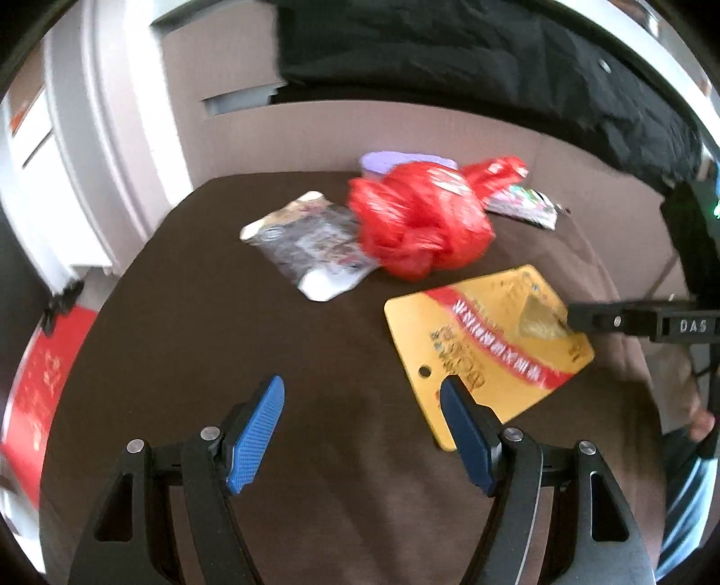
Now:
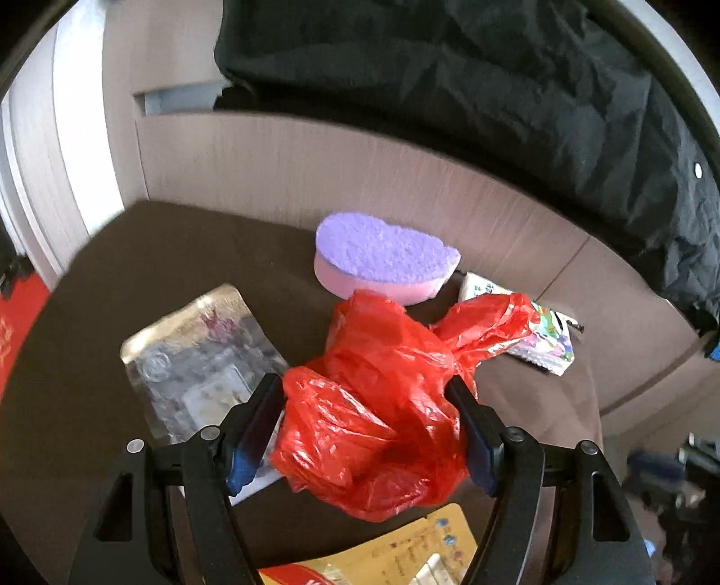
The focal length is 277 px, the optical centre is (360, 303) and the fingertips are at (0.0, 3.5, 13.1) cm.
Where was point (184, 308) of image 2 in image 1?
[282, 208]
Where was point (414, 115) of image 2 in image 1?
[400, 83]
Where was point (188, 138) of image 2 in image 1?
[252, 126]
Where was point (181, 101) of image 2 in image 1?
[242, 102]
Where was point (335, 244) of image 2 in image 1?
[374, 163]
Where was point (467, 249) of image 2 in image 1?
[460, 161]
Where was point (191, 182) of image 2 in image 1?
[257, 157]
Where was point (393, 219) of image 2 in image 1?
[407, 151]
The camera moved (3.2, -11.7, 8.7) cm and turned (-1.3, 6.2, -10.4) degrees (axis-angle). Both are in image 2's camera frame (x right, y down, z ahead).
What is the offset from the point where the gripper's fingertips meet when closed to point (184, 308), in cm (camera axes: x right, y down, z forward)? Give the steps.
Same point in image 1: (282, 208)
Lens distortion: too large to triangulate
Depth ≈ 15.4 cm
Right of the camera ≈ -11.5 cm
Down from the camera ≈ 0.3 cm
From the fingertips = (right, down, depth) − fingertips = (-11.5, 0.3, 15.4) − (0.0, 3.5, 13.1) = (-11.5, -3.2, 2.3) cm
Between the fingers? no
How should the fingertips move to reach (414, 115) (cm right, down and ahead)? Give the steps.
Same point in image 1: (400, 83)
Lens distortion: too large to triangulate
Depth ≈ 13.8 cm
Right of the camera ≈ 3.3 cm
Down from the camera ≈ -11.5 cm
From the fingertips = (right, down, depth) − fingertips = (3.3, -11.5, 13.8) − (0.0, 3.5, 13.1) = (3.3, -15.0, 0.7) cm
Between the fingers? no
